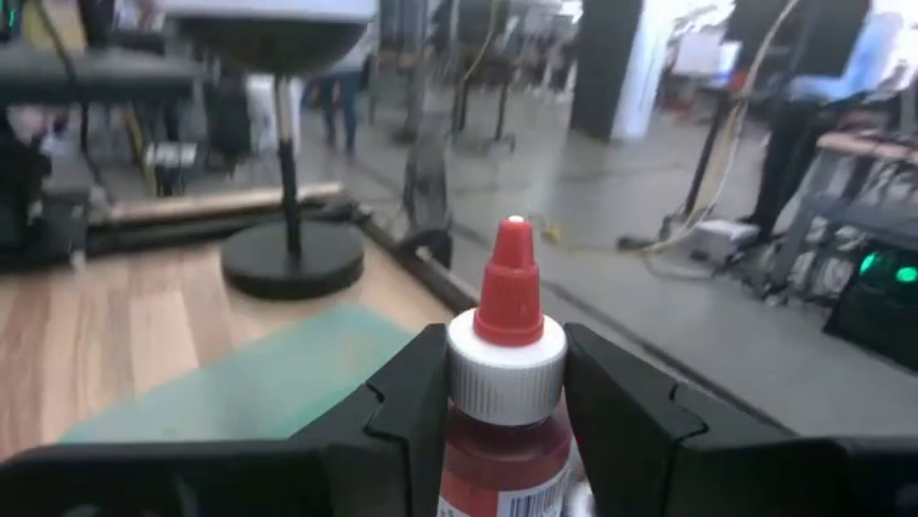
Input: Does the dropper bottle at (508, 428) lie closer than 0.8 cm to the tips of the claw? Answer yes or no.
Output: no
